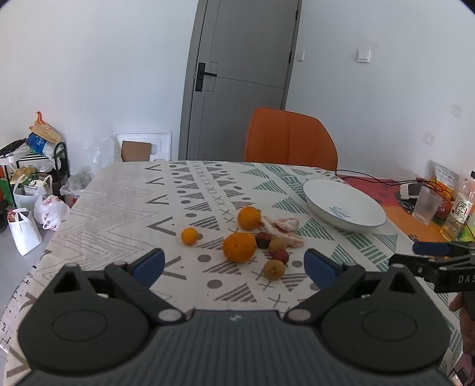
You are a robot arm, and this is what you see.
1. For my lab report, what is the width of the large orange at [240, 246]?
The width of the large orange at [240, 246] is 1.7 in.
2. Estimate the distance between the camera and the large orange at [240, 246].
The distance from the camera to the large orange at [240, 246] is 10.9 in.
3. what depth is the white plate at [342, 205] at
The white plate at [342, 205] has a depth from the camera of 18.9 in.
